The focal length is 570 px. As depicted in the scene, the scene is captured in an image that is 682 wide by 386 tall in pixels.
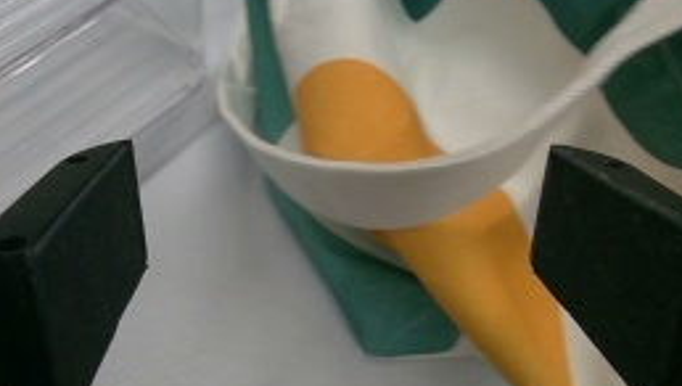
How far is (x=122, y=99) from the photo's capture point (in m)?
0.25

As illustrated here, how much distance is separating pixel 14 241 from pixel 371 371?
167 millimetres

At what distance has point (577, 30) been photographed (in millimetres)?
184

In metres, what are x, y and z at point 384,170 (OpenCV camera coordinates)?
(0.011, -0.006, 0.145)

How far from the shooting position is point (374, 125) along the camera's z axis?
17.1 cm

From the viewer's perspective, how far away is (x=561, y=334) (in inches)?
6.23

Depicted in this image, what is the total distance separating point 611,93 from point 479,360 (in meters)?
0.11

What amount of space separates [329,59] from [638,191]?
0.11 m

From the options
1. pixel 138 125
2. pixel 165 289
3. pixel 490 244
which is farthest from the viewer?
pixel 138 125

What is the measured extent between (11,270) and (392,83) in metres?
0.13

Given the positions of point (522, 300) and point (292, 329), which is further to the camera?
point (292, 329)

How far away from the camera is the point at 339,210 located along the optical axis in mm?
166

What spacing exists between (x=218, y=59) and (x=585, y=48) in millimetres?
158

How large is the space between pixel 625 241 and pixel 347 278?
0.14 metres

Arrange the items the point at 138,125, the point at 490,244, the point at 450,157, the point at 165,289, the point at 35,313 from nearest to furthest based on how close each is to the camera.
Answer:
the point at 35,313, the point at 450,157, the point at 490,244, the point at 165,289, the point at 138,125

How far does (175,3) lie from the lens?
0.901 ft

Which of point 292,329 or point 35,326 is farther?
point 292,329

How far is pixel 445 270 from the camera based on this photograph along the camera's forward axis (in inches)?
6.31

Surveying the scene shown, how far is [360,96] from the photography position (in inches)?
6.89

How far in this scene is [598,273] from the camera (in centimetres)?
9.3

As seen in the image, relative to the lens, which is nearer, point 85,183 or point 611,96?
point 85,183

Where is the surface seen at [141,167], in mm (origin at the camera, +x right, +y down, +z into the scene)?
(-84, -11, 234)

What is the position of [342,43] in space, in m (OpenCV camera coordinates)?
(0.000, -0.048, 0.184)
